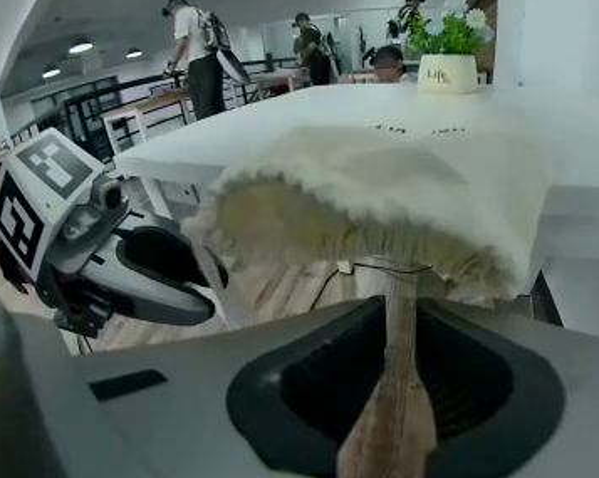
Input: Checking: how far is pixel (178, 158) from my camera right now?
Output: Around 0.296 meters.
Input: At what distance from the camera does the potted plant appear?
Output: Around 0.349 meters.
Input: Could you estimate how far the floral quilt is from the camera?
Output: No floral quilt visible.
